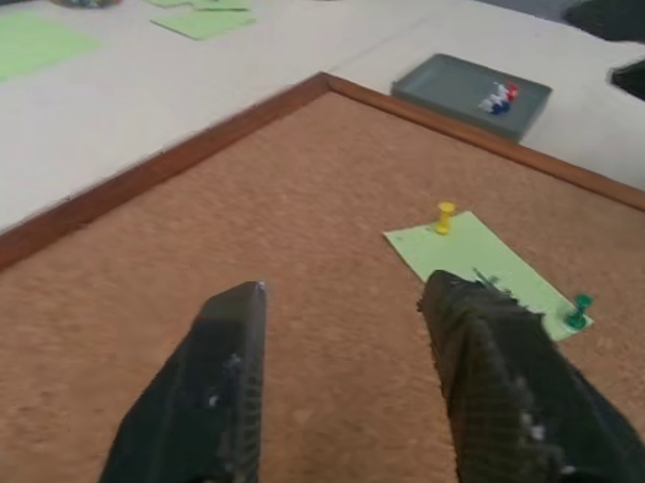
Between the yellow pin at 443,218 and point 501,244, the distance is 2.8 centimeters.
For the tray at 468,93 versus the yellow pin at 443,218, closer to the camera is the yellow pin.
Of point 326,203 and point 408,36, the more distant from the viewpoint is point 408,36.
Depth comparison of point 459,199 and point 591,327: the farther is point 459,199.
The Euclidean distance from the tray at 468,93 to point 326,203 measures 20.6 centimeters.
Point 355,221 sits 25.2 centimeters from the camera.
Point 207,189 has a depth from the camera of 25.7 centimeters.
A string stretched from point 591,327 to point 459,199 would measure 8.8 centimeters.
